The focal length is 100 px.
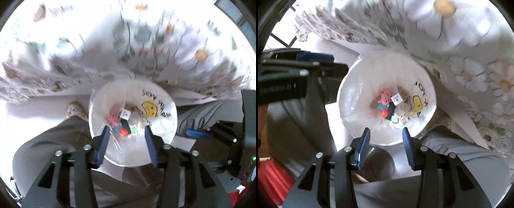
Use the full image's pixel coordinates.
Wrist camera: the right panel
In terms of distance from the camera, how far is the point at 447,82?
0.154 meters

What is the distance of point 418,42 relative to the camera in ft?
0.335

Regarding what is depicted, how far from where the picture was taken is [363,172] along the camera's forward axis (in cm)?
23.0

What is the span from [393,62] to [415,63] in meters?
0.071

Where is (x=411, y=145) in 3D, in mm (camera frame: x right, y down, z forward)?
(22, 35, 82)

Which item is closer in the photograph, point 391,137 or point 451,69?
point 451,69

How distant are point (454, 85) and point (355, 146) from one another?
0.558ft

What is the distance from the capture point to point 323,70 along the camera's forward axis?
0.249 feet

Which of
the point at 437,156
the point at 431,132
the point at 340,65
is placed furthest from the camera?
the point at 431,132

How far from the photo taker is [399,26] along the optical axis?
0.304ft

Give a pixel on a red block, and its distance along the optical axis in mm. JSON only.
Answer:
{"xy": [384, 113], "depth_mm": 454}

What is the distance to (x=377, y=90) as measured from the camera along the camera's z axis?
41.6 centimetres

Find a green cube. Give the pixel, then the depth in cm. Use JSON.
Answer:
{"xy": [394, 119], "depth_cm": 44.9}

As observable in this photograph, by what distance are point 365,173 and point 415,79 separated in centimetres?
31.2

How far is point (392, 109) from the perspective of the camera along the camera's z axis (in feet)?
1.522

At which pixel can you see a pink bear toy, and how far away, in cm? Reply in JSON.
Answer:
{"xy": [385, 100], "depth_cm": 47.2}

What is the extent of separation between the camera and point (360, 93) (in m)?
0.303

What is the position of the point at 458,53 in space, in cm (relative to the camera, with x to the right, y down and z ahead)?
(7.2, -5.4, 6.8)

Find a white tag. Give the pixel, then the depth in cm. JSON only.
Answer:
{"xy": [396, 98], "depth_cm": 43.9}

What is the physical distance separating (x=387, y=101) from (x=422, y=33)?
0.397 m

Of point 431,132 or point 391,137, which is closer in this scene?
point 391,137
